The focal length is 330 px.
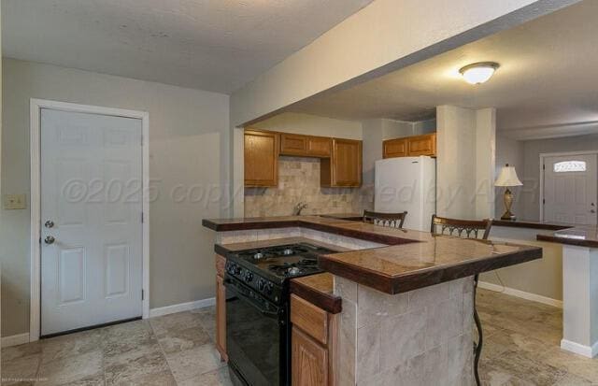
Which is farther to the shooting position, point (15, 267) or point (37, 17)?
point (15, 267)

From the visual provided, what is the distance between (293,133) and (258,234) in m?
2.05

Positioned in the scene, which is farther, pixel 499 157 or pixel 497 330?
pixel 499 157

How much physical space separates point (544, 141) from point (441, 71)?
5534 mm

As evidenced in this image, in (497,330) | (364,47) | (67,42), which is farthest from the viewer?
(497,330)

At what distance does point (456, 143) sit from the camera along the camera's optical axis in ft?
13.3

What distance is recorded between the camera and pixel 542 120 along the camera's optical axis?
4.96 meters

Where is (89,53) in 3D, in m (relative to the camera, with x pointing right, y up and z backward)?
(-1.65, 1.09, -2.57)

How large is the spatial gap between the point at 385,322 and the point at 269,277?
63 centimetres

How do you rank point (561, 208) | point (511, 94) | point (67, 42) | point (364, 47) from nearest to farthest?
point (364, 47) < point (67, 42) < point (511, 94) < point (561, 208)

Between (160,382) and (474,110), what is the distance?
4.50m

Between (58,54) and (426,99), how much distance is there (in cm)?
359

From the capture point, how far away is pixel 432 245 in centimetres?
150

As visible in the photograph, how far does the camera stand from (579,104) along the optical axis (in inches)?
159

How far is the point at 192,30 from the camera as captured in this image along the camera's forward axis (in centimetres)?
216

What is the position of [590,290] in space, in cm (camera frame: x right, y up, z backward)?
(223, -74, -250)

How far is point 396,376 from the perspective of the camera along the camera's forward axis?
128cm

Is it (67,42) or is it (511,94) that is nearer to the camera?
(67,42)

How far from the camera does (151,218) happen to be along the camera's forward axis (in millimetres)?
3318

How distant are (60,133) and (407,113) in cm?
398

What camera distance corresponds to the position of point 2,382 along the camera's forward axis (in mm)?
2209

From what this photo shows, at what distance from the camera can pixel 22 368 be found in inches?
93.5

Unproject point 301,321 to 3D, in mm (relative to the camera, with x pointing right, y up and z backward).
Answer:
(10, -572, -1462)
